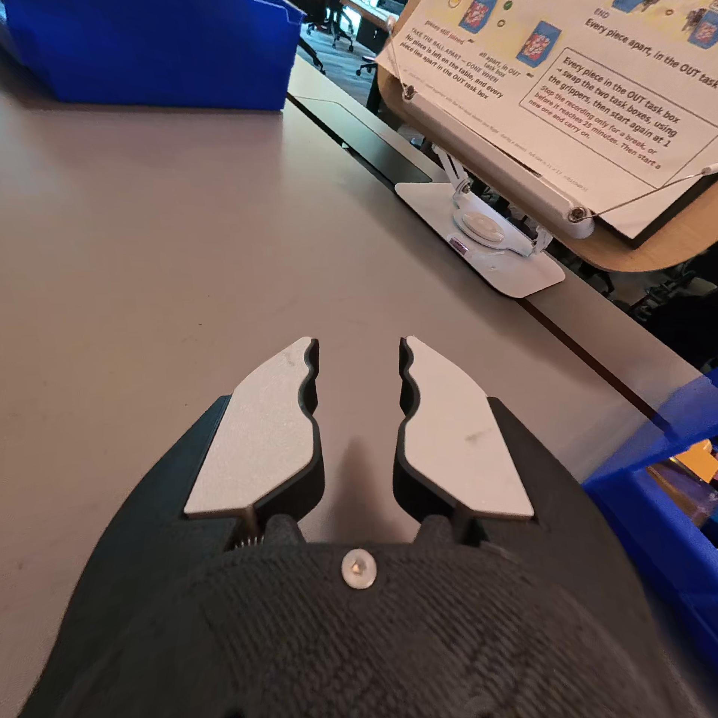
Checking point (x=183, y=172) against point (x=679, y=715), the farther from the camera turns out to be point (x=183, y=172).
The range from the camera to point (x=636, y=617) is 0.048 meters.
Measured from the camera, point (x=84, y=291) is 0.180 meters away.
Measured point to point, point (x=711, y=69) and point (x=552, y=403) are 0.247 meters apart.
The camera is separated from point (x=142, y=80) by 0.305 meters.
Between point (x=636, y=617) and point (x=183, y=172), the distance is 0.376 meters.
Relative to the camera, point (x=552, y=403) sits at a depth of 0.255 meters.
